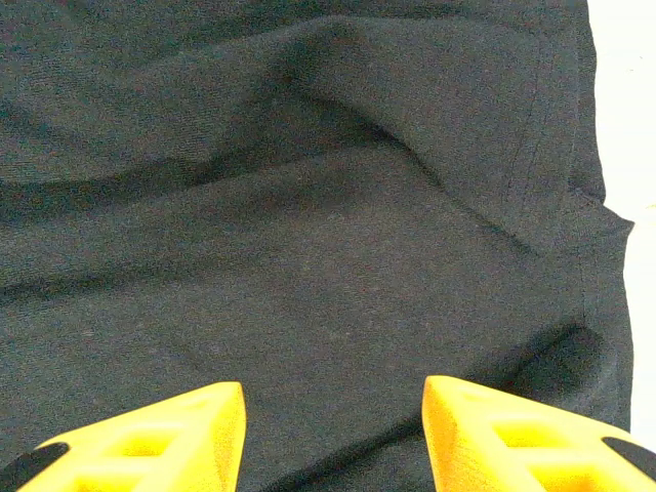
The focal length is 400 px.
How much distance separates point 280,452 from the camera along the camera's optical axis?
15.6 centimetres

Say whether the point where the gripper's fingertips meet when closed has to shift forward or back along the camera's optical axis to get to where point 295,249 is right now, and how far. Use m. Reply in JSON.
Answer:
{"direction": "forward", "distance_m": 0.050}

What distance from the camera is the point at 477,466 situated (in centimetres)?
6.3

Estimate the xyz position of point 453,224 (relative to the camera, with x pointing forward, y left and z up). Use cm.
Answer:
(15.6, -4.8, 0.8)

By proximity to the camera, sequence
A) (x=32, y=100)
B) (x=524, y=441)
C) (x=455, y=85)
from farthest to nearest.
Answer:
(x=455, y=85) → (x=32, y=100) → (x=524, y=441)

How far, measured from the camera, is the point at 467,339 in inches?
6.58

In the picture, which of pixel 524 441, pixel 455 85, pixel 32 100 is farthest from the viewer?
pixel 455 85

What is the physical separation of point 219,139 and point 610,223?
167 millimetres

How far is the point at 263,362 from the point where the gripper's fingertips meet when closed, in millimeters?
61

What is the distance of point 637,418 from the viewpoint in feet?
0.655

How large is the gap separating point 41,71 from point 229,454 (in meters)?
0.119

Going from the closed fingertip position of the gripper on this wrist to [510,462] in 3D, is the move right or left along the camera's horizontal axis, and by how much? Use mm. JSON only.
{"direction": "right", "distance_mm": 25}

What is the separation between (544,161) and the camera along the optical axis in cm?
16.1

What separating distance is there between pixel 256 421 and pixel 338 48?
0.452 feet

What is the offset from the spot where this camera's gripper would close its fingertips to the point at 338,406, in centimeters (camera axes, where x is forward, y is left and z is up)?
(6.5, -0.3, -2.8)

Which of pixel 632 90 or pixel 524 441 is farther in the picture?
pixel 632 90

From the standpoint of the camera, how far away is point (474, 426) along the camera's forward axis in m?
0.067

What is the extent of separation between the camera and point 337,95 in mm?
136

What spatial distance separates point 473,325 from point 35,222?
16.2 cm

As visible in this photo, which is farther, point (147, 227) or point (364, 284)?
point (364, 284)

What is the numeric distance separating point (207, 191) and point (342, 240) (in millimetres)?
50

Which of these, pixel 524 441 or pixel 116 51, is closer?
pixel 524 441

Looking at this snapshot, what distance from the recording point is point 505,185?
158mm

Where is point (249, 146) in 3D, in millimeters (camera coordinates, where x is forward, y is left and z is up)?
(133, 27, 33)

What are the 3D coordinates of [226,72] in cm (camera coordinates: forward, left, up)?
(12.8, 3.3, 5.6)

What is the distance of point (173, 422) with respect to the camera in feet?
0.233

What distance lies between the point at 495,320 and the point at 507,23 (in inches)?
4.57
